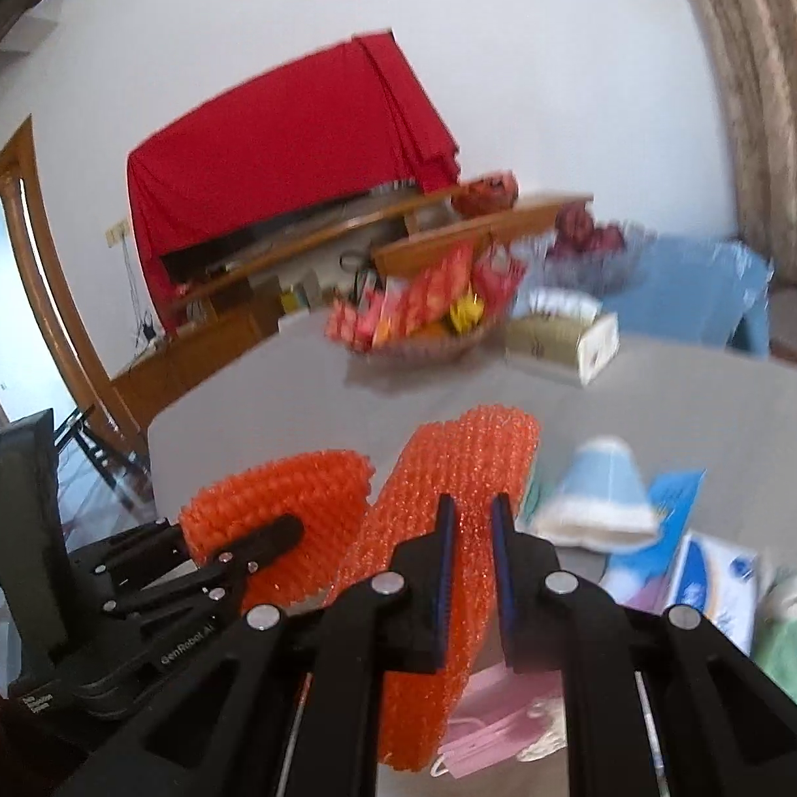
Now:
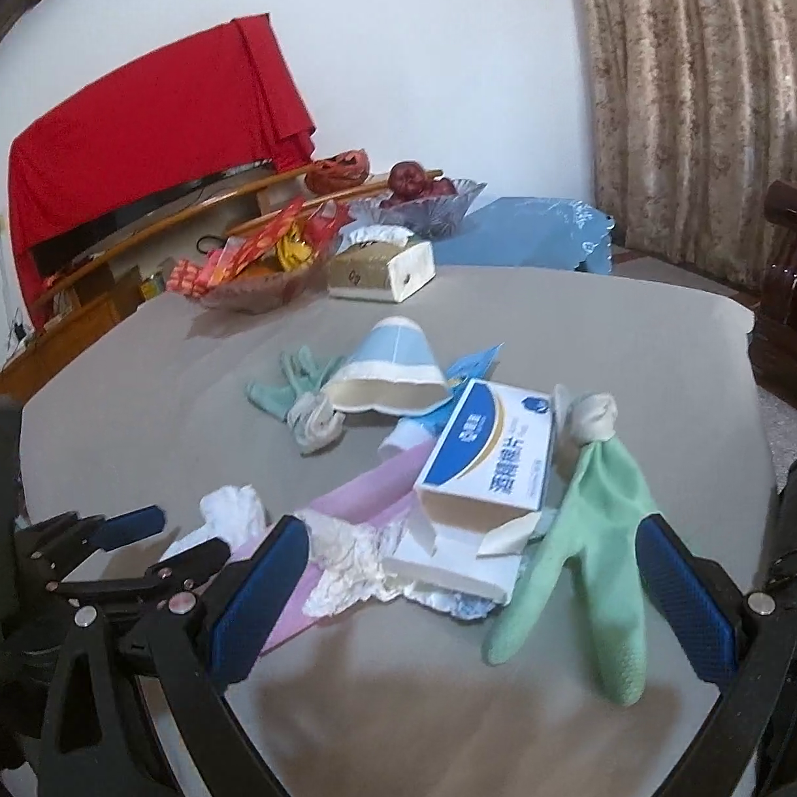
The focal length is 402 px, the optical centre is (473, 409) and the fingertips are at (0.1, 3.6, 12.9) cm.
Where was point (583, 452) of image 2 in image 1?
[776, 630]
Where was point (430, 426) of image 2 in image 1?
[641, 573]
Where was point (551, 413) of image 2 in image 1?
[754, 581]
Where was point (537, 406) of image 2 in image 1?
[743, 571]
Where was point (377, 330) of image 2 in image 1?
[587, 455]
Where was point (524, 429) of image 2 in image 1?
[735, 602]
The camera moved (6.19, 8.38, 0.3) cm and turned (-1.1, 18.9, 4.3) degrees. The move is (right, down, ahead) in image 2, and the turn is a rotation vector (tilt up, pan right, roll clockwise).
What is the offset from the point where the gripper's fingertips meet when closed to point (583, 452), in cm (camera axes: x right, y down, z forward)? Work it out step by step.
Same point in image 1: (776, 630)
Lens distortion: too large to triangulate
Estimated depth: about 18.8 cm
Right of the camera: about 5.3 cm
Down from the camera: about 2.0 cm
Offset = (right, down, depth) - fingertips = (5.3, 2.0, 18.8) - (0.1, 3.6, 12.9) = (5.2, -1.6, 5.9) cm
Between the fingers? no
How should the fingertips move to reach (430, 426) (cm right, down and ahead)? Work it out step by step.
Same point in image 1: (641, 573)
Lens distortion: too large to triangulate
Estimated depth: about 24.2 cm
Right of the camera = (x - centre x) * depth / focal length = (430 - 473) * 24.2 / 402 = -2.6 cm
Down from the camera = (y - centre y) * depth / focal length = (426 - 409) * 24.2 / 402 = 1.0 cm
Offset = (right, down, depth) - fingertips = (-2.6, 1.0, 24.2) - (0.1, 3.6, 12.9) = (-2.7, -2.6, 11.3) cm
Between the fingers? no
